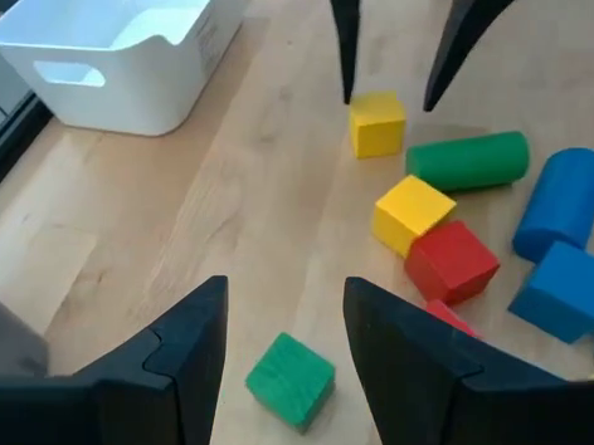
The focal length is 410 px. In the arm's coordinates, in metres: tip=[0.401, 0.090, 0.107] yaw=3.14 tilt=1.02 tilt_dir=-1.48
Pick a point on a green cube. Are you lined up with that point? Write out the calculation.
Green cube: at (290, 377)
Where the gripper would land, going straight down: (300, 390)
Gap right in the image ≈ -0.004 m
Gap up in the image ≈ 0.006 m
Image right, in the arm's axes = (cos(yaw), sin(yaw)) = (cos(3.14), sin(3.14)) = (-1.000, 0.002)
Image up, in the arm's axes = (-sin(yaw), cos(yaw)) = (-0.002, -1.000)
Move = gap right * image right + gap up * image up = -0.004 * (-1.000, 0.002) + 0.006 * (-0.002, -1.000) = (0.004, -0.006) m
New position = tip + move = (0.401, 0.090) + (0.004, -0.006) = (0.405, 0.084) m
Length of the move = sqrt(0.004^2 + (-0.006)^2) = 0.007 m
Lined up (within 0.02 m)? 0.007 < 0.02, so yes
